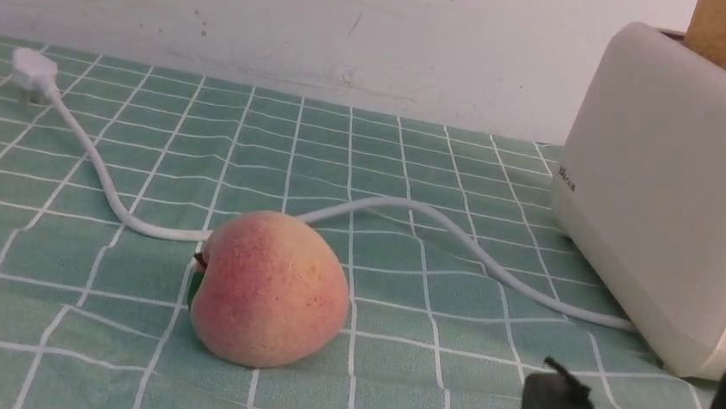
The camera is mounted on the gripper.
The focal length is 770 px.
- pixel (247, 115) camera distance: 0.584 m
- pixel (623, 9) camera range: 0.725 m
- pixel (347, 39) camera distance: 0.725 m
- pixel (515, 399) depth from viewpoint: 0.324 m
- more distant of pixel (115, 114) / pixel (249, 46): pixel (249, 46)
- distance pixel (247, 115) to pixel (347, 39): 0.181 m
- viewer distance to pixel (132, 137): 0.504 m
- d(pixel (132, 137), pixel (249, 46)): 0.246 m
